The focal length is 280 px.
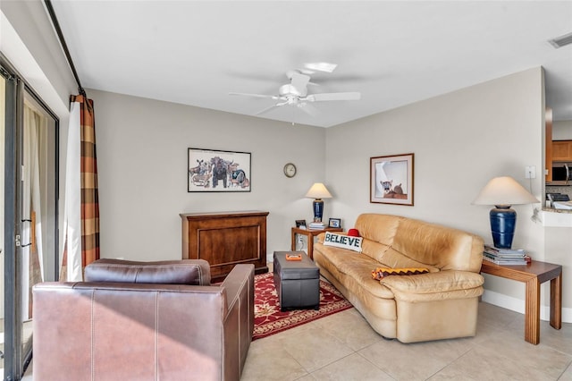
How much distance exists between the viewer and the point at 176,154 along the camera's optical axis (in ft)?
13.3

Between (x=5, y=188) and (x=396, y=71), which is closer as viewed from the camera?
(x=5, y=188)

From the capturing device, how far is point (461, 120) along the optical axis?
3.44 m

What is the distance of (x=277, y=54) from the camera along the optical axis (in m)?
2.56

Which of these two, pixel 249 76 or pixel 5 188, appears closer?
pixel 5 188

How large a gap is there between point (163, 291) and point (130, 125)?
9.91 feet

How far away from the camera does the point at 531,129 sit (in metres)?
2.87

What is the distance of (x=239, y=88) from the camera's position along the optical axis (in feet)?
11.3

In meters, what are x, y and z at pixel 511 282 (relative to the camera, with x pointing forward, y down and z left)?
(3.07, 0.99, -2.45)

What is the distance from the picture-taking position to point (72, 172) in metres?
2.88

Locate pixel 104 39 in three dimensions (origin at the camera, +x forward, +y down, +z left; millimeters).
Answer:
(2332, -1240, 1497)

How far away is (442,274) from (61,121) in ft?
13.5

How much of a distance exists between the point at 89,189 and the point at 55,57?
1.41 m

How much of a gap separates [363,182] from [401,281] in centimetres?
267

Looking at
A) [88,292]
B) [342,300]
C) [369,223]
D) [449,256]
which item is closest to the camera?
[88,292]

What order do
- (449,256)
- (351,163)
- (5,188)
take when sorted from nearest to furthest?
(5,188), (449,256), (351,163)

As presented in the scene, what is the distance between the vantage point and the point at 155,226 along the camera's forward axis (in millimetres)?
3908

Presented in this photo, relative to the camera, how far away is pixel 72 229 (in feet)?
9.36

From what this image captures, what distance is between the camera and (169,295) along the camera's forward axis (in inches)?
57.3

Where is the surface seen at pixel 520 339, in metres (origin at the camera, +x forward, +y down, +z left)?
(2.46, 1.29, -2.04)

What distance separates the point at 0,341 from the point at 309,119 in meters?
4.46

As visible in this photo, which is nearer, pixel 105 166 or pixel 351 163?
pixel 105 166

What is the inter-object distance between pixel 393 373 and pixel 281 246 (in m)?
3.17
